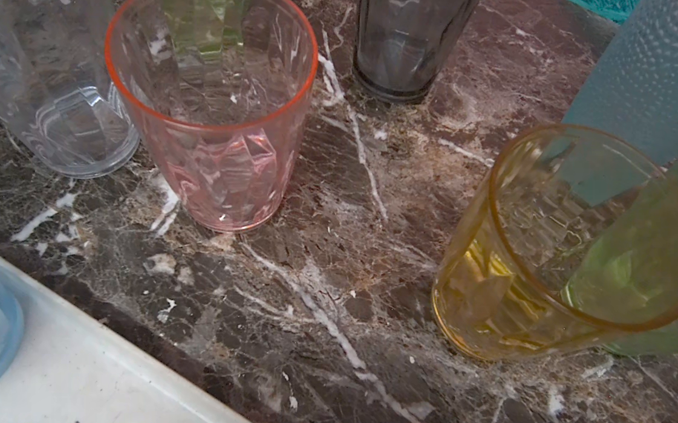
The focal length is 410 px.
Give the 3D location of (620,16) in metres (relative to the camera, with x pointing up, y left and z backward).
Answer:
(0.155, -0.245, -0.406)

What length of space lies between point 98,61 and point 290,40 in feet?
0.30

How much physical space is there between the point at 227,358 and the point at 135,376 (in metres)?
0.04

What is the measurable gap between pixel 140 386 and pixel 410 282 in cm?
15.2

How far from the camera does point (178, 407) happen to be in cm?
17.8

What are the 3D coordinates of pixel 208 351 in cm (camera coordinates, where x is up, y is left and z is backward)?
(-6.8, 6.7, -19.7)

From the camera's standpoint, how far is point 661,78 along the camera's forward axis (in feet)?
0.74

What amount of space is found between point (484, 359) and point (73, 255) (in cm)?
22.7

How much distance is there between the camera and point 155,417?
0.17m

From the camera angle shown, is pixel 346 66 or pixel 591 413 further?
pixel 346 66

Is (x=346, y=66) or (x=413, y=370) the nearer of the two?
(x=413, y=370)

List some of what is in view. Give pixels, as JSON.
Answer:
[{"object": "pink glass", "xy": [209, 116]}]

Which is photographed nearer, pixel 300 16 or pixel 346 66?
pixel 300 16

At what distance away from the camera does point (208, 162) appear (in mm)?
170

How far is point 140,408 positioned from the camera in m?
0.17

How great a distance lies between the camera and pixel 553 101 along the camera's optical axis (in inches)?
13.10

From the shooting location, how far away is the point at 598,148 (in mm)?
183

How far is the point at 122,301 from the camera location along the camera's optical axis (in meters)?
0.20
